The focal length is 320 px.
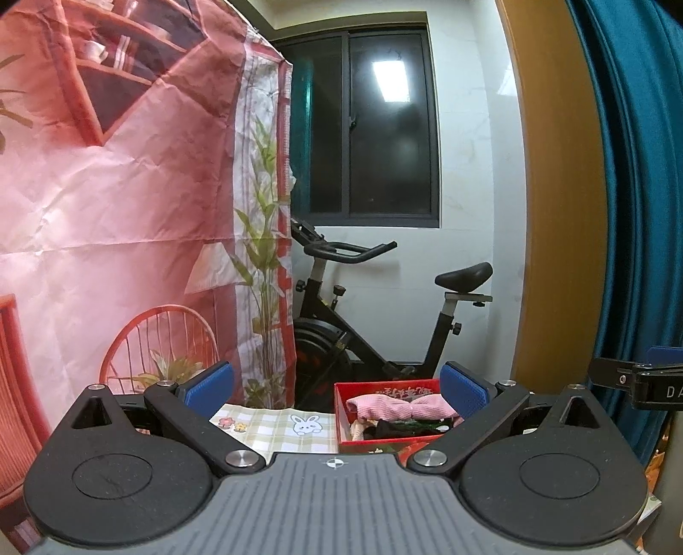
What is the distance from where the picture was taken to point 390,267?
158.2 cm

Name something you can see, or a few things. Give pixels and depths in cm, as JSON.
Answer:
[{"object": "checked tablecloth", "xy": [277, 427], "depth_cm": 72.3}]

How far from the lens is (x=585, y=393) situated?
2.91 inches

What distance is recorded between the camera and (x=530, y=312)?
0.874 m

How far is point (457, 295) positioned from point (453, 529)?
4.245ft

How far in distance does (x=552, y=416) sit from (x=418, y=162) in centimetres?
171.0

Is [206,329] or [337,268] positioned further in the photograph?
[337,268]

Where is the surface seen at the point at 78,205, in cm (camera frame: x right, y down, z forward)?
(-43.8, -14.3, 39.9)

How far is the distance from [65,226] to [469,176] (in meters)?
1.566

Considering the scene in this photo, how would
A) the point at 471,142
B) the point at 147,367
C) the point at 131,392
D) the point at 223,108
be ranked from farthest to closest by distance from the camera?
the point at 471,142 → the point at 223,108 → the point at 147,367 → the point at 131,392

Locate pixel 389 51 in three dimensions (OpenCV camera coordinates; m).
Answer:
(0.316, -1.393, 1.480)

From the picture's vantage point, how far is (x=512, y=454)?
55 millimetres

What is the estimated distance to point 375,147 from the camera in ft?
5.329

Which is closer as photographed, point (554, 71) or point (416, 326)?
point (554, 71)

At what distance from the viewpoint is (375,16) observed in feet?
4.458

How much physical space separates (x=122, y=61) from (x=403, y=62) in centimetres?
159.8

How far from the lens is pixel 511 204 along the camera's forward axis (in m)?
1.138

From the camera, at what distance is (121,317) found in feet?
1.694
